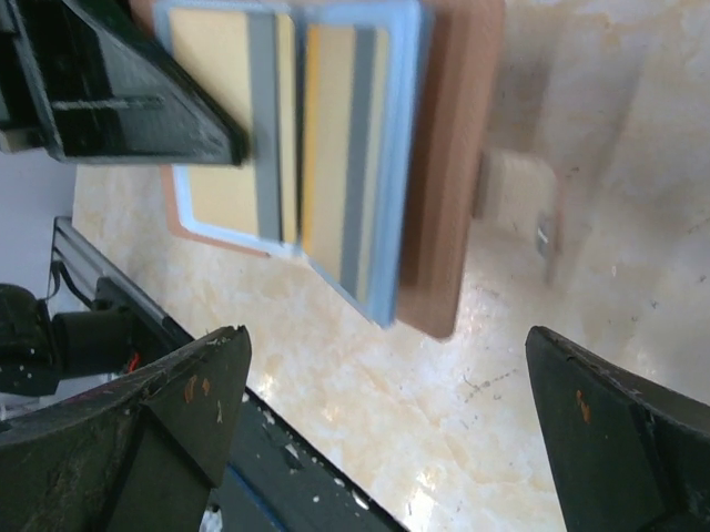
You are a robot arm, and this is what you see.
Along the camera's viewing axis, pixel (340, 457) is 29 centimetres out.
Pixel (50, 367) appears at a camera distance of 42 centimetres.
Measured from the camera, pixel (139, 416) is 9 centimetres away.
